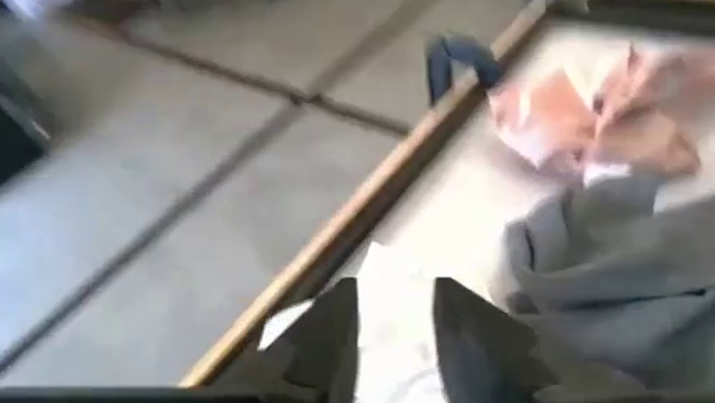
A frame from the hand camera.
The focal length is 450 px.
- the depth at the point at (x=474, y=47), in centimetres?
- 49.8 cm.
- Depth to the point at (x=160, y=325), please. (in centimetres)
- 145.5 cm.
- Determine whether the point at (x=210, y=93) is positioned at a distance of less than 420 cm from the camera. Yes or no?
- Yes.
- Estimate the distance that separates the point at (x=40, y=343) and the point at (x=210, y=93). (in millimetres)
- 1430 mm.
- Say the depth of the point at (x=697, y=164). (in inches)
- 13.1 in.
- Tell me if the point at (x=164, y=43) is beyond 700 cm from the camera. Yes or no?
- No.
